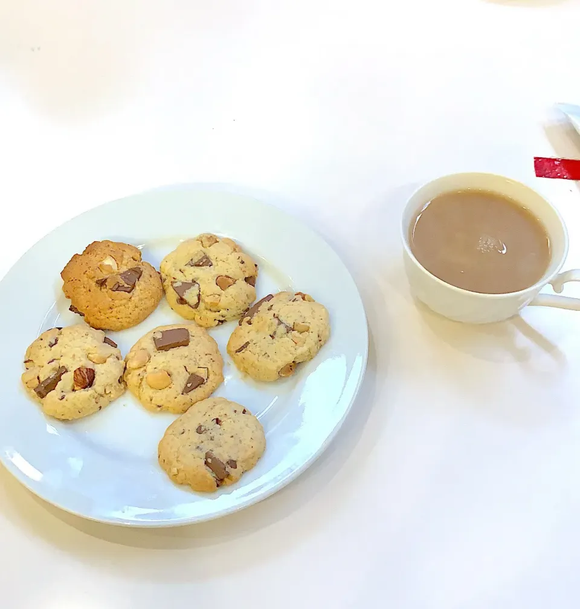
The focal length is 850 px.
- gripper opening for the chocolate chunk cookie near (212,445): 6.6 cm
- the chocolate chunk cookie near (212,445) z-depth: 52.0 cm
